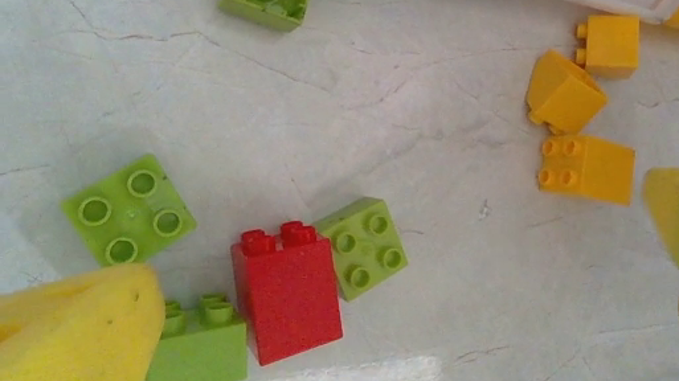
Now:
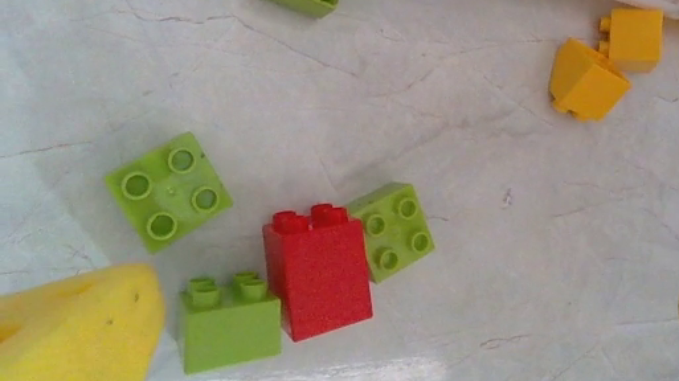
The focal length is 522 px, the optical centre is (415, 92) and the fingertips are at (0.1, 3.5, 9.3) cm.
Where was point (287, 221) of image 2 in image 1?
[254, 242]
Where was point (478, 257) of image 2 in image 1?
[454, 270]
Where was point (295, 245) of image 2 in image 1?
[262, 267]
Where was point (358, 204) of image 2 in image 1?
[329, 221]
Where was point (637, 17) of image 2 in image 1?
[613, 24]
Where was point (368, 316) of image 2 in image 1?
[338, 337]
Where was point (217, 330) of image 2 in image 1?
[181, 356]
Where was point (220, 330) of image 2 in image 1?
[184, 356]
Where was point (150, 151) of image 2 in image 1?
[110, 174]
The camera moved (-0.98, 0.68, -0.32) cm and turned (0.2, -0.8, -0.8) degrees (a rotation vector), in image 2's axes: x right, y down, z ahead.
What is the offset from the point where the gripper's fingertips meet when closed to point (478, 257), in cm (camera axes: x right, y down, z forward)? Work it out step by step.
Match in image 1: (454, 270)
Lens distortion: small
With the camera's turn undone = (454, 270) rotated by (-0.2, 0.8, 0.8) degrees = (459, 273)
Shift in x = 459 - 478 = -19 px
Pixels from centre = 459 - 415 = 44 px
Depth = (focal length * move right - pixels from centre * move ahead) / shift = (522 * (-0.98) - 44 * (-0.32)) / (-19) = (-511.56 - (-14.08)) / (-19) = -497.48 / (-19) = 26.2 cm
Right of the camera = (x - centre x) * depth / focal length = (478 - 415) * 26.2 / 522 = 3.2 cm
Down from the camera = (y - centre y) * depth / focal length = (257 - 92) * 26.2 / 522 = 8.3 cm
Offset = (right, down, depth) - fingertips = (3.2, 8.3, 26.2) - (0.1, 3.5, 9.3) = (3.1, 4.8, 16.9) cm
If I closed now, would that point be between the fingertips? no
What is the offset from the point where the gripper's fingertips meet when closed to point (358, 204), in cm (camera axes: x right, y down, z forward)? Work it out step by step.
Match in image 1: (329, 221)
Lens distortion: small
With the camera's turn undone = (329, 221) rotated by (-0.2, 0.8, 0.8) degrees = (335, 221)
Shift in x = 335 - 358 = -23 px
Pixels from centre = 335 - 415 = -80 px
Depth = (focal length * move right - pixels from centre * move ahead) / shift = (522 * (-0.98) - (-80) * (-0.32)) / (-23) = (-511.56 - 25.6) / (-23) = -537.16 / (-23) = 23.4 cm
Right of the camera = (x - centre x) * depth / focal length = (358 - 415) * 23.4 / 522 = -2.6 cm
Down from the camera = (y - centre y) * depth / focal length = (204 - 92) * 23.4 / 522 = 5.0 cm
Offset = (right, down, depth) - fingertips = (-2.6, 5.0, 23.4) - (0.1, 3.5, 9.3) = (-2.7, 1.5, 14.1) cm
If I closed now, would that point be between the fingertips? no
